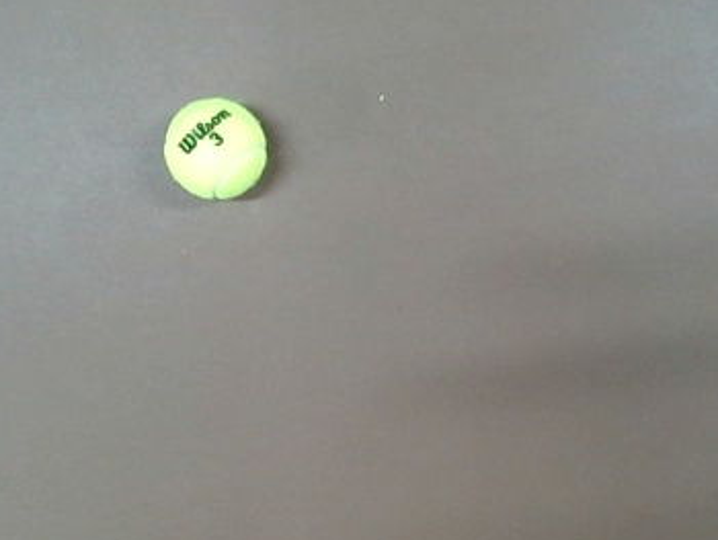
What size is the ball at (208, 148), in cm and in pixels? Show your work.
Real size ≈ 6.6 cm
Opposite edges: (165, 148), (265, 148)
Size in pixels = 265 − 165 = 100 px
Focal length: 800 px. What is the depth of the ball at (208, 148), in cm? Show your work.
Depth = focal length × real size / size in pixels = 800 × 6.6 / 100 = 52.8 cm
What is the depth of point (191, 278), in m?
0.593
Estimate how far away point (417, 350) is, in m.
0.609
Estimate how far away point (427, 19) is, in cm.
57.2
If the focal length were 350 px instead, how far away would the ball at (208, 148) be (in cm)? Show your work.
Depth = focal length × real size / size in pixels = 350 × 6.6 / 100 = 23.1 cm
